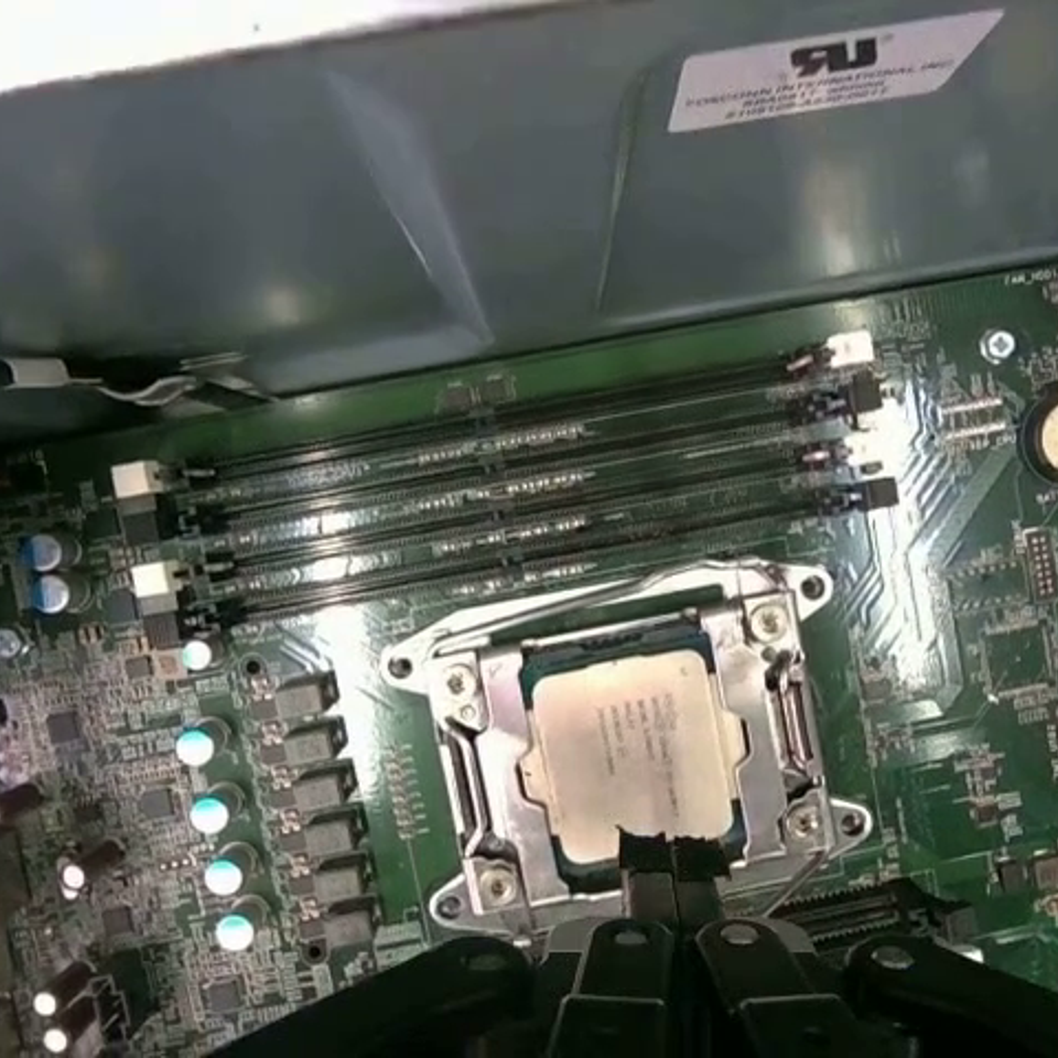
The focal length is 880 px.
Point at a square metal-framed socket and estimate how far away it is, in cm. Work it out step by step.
Pixel: (646, 706)
Opposite edges: (447, 781), (813, 709)
Size in pixels = √((813 − 447)² + (781 − 709)²) = 373 px
Real size ≈ 8.4 cm
Depth = focal length × real size / size in pixels = 880 × 8.4 / 373 = 19.8 cm
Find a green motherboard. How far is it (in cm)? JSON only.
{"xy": [1019, 660], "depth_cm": 20.6}
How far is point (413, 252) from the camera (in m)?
0.12
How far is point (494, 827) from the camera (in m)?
0.19
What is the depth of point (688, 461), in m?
0.20
